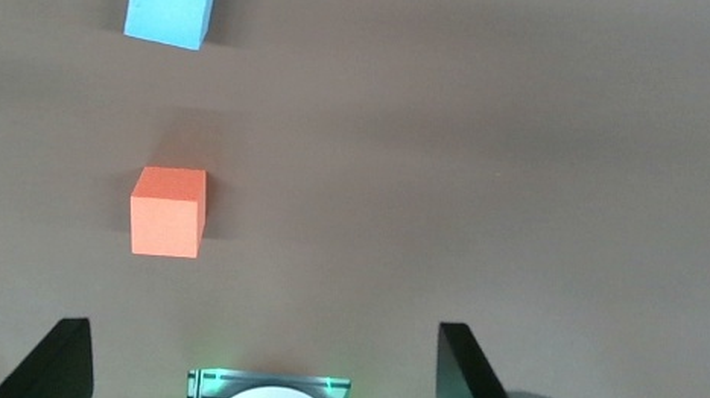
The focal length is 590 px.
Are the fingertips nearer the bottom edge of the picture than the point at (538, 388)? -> no
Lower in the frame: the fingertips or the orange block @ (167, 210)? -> the fingertips
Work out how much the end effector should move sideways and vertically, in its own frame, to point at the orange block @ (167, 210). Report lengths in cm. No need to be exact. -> left by 12; down by 7
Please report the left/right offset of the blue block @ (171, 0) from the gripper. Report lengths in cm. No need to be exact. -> left by 9
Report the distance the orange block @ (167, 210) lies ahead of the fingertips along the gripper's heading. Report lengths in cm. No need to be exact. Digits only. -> 37
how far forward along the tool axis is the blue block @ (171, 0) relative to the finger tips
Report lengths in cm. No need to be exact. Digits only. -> 31
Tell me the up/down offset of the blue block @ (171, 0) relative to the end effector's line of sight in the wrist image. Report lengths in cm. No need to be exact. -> up by 12
